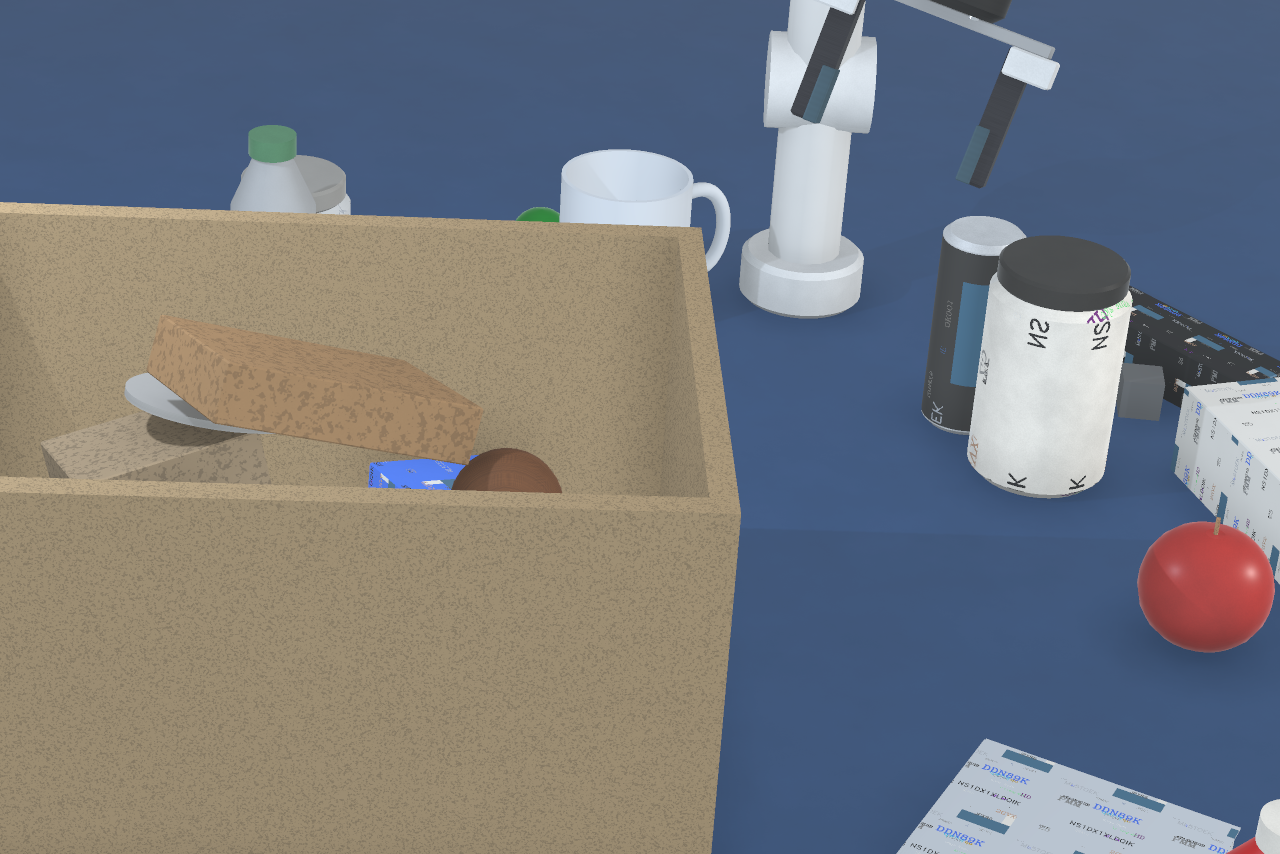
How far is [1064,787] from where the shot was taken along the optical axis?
132.3 cm

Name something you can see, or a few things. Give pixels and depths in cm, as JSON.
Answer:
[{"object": "box", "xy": [312, 391], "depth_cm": 124.0}, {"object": "jar", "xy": [1050, 366], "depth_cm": 157.2}]

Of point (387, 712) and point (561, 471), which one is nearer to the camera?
point (387, 712)

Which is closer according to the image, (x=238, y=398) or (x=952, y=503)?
(x=238, y=398)

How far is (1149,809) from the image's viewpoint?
1311mm

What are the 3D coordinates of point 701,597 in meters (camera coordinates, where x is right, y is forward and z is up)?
(0.028, 1.175, -0.076)

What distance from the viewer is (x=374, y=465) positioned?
4.677 feet

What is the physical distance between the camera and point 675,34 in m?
2.295

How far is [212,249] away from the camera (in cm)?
139.7

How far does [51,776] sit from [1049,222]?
1023mm

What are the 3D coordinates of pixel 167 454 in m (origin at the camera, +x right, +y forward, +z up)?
(-0.230, 1.280, -0.013)

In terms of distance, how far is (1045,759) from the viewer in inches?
52.88

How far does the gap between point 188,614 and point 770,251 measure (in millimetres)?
753

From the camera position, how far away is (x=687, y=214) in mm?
1756

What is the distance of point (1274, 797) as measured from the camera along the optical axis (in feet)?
4.474

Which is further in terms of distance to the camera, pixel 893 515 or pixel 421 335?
pixel 893 515

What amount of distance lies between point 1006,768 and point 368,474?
39.2 cm

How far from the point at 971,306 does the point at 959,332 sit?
20 mm
